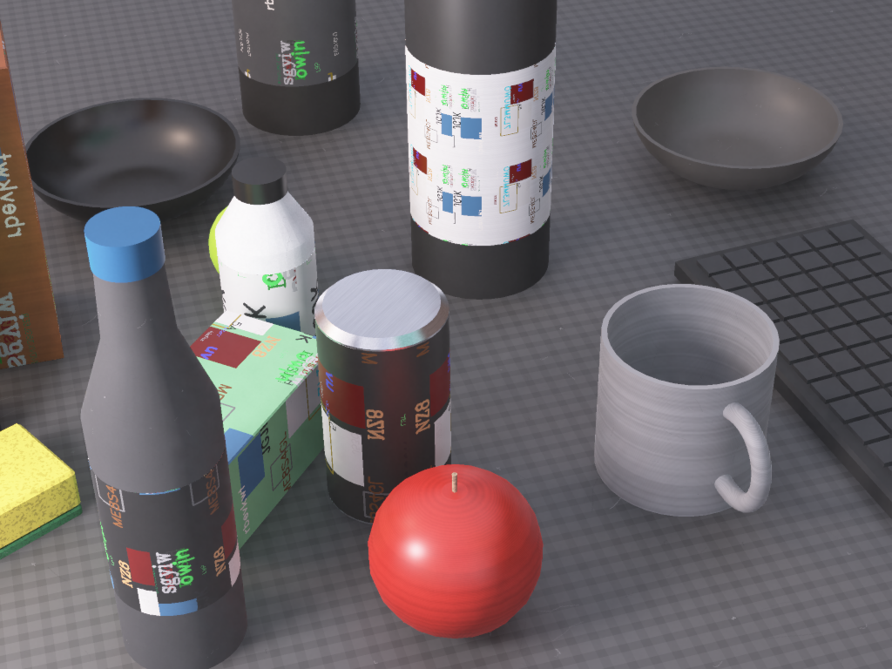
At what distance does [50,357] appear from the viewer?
94.6 centimetres

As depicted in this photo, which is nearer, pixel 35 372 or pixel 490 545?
pixel 490 545

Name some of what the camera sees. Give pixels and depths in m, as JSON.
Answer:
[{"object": "bowl", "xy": [132, 158], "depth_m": 1.125}, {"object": "can", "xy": [381, 385], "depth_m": 0.770}]

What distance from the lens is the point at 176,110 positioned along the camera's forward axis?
1.128 meters

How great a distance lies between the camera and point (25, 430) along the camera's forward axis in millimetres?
850

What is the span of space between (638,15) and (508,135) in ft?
1.414

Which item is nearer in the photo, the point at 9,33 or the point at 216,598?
the point at 216,598

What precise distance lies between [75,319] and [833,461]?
45.9 centimetres

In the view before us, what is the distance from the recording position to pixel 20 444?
84.0cm

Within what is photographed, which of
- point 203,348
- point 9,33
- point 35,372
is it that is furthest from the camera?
point 9,33

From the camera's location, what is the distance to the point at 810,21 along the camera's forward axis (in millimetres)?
1300

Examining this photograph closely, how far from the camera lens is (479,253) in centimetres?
97.2

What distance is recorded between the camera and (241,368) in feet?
2.766

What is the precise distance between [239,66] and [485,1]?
12.97 inches

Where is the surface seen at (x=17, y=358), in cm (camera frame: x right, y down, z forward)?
(-25.2, 1.4, 94.0)

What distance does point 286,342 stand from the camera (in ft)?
2.825

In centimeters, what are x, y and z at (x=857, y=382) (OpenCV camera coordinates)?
(23.0, 2.7, 89.5)

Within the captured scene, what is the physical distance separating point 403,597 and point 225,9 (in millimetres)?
734
